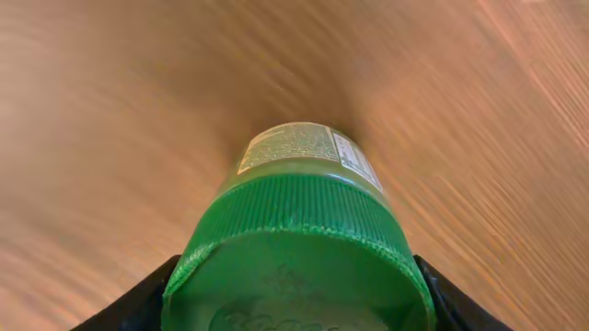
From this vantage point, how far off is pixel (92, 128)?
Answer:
5.4 inches
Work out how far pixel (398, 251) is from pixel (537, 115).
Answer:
6.3 inches
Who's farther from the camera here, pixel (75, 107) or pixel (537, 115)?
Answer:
pixel (537, 115)
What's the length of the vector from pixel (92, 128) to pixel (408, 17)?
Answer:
6.3 inches
